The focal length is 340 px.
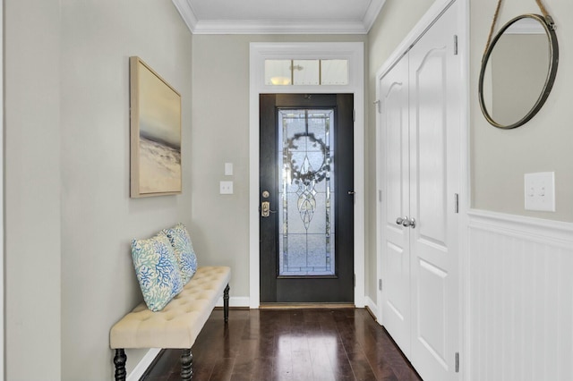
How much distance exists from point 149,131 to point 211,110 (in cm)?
122

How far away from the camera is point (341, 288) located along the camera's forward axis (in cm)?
332

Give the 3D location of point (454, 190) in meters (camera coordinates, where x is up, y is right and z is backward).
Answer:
(0.00, 0.82, -1.67)

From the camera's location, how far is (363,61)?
10.8ft

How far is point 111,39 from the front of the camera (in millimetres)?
1721

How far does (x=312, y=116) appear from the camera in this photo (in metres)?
3.30

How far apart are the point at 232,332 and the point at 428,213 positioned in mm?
1783

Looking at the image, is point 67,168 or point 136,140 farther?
point 136,140

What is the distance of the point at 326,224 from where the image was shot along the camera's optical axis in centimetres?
332

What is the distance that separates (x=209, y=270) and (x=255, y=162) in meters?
1.09

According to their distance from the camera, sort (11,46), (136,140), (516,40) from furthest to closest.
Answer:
(136,140)
(516,40)
(11,46)

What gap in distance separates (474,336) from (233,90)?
2732 millimetres

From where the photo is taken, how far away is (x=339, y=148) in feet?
10.8

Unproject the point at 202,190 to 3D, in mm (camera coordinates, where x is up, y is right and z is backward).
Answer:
(4, -801, -3260)

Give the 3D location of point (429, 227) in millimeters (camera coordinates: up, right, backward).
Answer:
(-213, 819, -1954)

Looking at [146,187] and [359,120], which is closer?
[146,187]

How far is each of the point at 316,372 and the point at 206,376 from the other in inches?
26.5

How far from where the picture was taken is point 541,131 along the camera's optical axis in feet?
3.64

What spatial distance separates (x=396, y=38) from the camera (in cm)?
248

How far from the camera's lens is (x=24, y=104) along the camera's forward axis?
0.87 m

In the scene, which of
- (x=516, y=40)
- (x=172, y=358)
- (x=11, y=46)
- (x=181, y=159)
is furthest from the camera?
(x=181, y=159)

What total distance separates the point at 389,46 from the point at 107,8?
6.36ft

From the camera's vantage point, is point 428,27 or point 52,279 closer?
point 52,279
